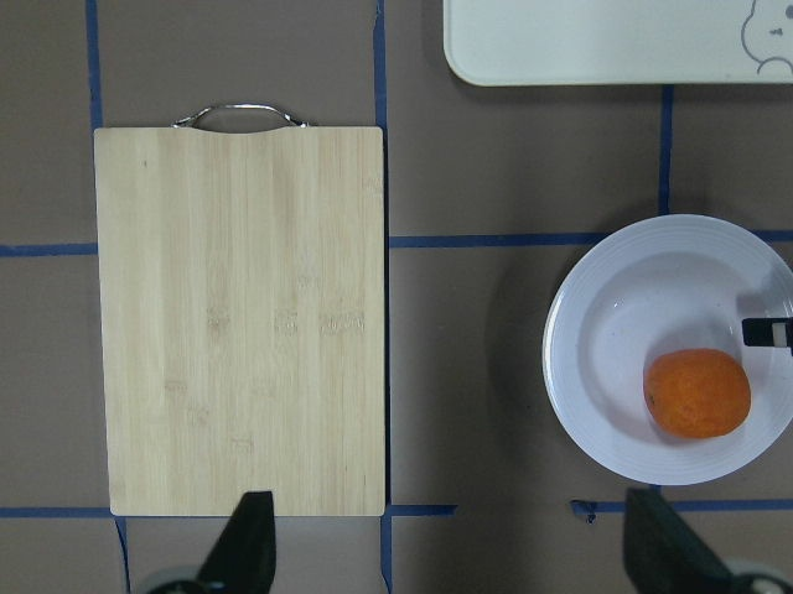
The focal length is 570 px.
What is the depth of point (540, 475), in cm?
51.2
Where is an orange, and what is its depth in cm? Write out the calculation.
Pixel: (698, 395)
Edges: (696, 349), (696, 437)
Span in the image = 437 − 349 = 88 px
Real span ≈ 7.0 cm
Depth = focal length × real span ÷ span in the image = 570 × 7.0 ÷ 88 = 45.3 cm
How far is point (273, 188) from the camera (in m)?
0.479
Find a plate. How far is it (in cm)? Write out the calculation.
Pixel: (673, 281)
Edges: (667, 215), (667, 484)
Span in the image = 484 − 215 = 269 px
Real span ≈ 22.5 cm
Depth = focal length × real span ÷ span in the image = 570 × 22.5 ÷ 269 = 47.7 cm
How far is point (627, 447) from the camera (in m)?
0.483
